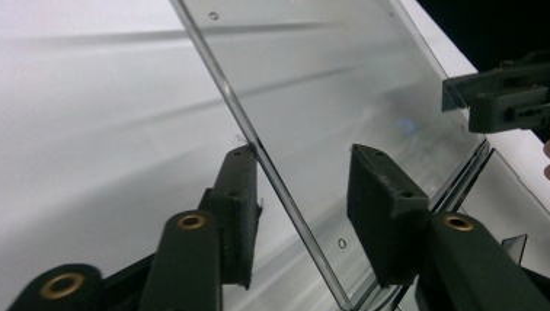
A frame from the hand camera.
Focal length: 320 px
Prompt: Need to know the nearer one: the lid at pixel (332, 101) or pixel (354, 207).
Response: Pixel (354, 207).

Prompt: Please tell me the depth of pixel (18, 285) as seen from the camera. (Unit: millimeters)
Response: 94 millimeters.

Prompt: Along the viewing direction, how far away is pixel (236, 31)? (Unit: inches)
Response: 8 inches.

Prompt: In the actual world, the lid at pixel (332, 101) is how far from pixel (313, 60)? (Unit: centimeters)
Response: 4 centimeters.

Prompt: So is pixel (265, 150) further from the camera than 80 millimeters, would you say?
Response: Yes.

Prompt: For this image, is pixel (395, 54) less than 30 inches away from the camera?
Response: Yes.

